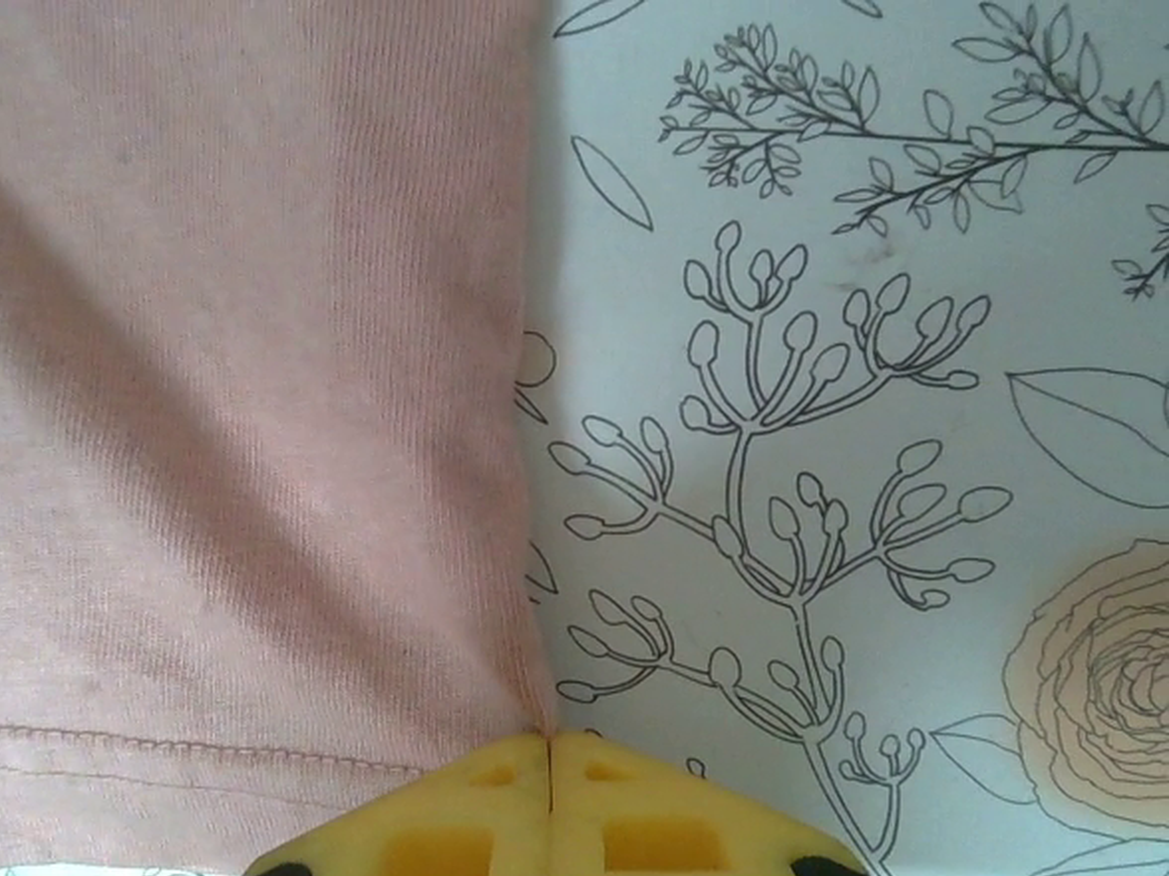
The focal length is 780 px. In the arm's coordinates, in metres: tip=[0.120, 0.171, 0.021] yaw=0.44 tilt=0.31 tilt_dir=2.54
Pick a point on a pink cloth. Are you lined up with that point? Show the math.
Pink cloth: pixel (211, 600)
Going straight down, the gripper lands at: (561, 722)
Error right in the image: about -0.046 m
Error up in the image: about 0.018 m
Image right, in the arm's axes = (cos(yaw), sin(yaw)) = (cos(0.44), sin(0.44)) = (0.905, 0.426)
Image up, in the arm's axes = (-sin(yaw), cos(yaw)) = (-0.426, 0.905)
Move = error right * image right + error up * image up = -0.046 * (0.905, 0.426) + 0.018 * (-0.426, 0.905) = (-0.049, -0.003) m
New position = tip + move = (0.120, 0.171) + (-0.049, -0.003) = (0.071, 0.168) m
Length of the move = sqrt((-0.049)^2 + (-0.003)^2) = 0.049 m
Lined up (within 0.02 m)? 0.049 >= 0.02, so no
